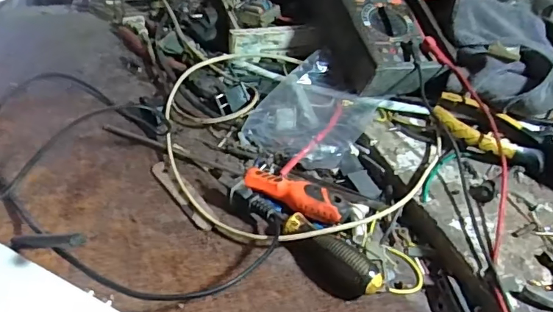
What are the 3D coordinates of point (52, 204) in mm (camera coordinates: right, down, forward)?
(-185, 40, 398)

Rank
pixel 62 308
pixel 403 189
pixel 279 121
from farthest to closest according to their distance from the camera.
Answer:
1. pixel 279 121
2. pixel 403 189
3. pixel 62 308

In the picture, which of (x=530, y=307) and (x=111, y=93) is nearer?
(x=530, y=307)

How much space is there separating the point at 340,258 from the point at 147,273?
143mm

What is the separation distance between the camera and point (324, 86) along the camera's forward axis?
0.516m

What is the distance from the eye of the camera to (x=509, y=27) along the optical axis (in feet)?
1.668

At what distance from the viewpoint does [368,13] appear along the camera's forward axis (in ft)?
1.729

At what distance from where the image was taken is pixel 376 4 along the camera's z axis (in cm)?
54.0

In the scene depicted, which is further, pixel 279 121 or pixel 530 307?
pixel 279 121

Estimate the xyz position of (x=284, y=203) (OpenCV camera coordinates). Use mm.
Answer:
(7, 41, 414)

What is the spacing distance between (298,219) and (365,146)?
0.119 m

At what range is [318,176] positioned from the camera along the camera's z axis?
1.475ft

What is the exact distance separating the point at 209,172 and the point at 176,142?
5.4cm

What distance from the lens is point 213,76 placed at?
0.542 m

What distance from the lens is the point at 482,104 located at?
44.3cm

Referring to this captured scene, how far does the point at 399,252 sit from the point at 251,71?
0.274m

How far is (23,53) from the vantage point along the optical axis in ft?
1.842

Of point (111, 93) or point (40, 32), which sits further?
point (40, 32)

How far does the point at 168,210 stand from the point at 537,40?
42.2 centimetres

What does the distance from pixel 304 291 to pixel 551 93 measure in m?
0.291

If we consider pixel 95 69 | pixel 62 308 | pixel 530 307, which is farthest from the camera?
pixel 95 69

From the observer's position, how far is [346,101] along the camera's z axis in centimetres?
50.6

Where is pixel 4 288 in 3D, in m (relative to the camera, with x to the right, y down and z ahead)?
(-0.167, 0.081, 0.296)
